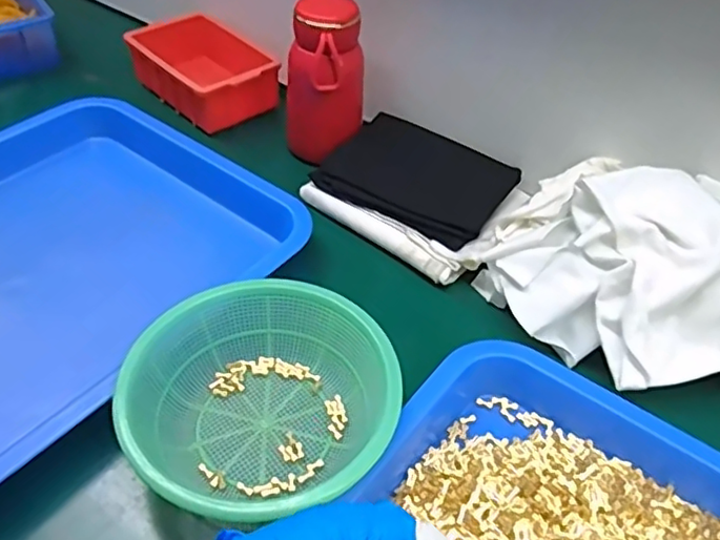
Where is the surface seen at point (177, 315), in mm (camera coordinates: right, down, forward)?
(-118, 30, 412)

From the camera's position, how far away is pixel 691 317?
432 millimetres

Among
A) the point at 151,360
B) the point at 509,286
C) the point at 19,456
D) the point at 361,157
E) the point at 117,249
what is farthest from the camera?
the point at 361,157

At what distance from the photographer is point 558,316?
0.453 m

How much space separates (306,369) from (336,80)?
26.0 cm

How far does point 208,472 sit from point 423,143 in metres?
0.350

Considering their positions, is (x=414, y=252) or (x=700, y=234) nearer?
(x=700, y=234)

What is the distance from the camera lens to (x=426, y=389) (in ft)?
1.306

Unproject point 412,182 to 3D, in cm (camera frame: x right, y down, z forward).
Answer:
(4.7, -7.8, 56.6)

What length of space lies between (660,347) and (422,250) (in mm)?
186

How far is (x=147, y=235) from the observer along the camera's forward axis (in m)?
0.535

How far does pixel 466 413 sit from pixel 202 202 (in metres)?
0.286

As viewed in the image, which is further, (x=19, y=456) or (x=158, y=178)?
(x=158, y=178)

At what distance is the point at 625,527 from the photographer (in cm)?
33.5

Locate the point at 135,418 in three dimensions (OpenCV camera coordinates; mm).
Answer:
(-129, 85, 365)

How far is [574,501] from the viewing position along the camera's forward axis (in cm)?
35.0

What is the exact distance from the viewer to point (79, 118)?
604mm

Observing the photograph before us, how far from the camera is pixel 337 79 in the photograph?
0.560 meters

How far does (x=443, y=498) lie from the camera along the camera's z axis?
0.362m

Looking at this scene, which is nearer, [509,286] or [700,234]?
[700,234]

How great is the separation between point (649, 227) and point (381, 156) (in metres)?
0.251

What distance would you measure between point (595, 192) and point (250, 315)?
0.822 ft

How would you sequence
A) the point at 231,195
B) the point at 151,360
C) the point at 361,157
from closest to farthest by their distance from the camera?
1. the point at 151,360
2. the point at 361,157
3. the point at 231,195
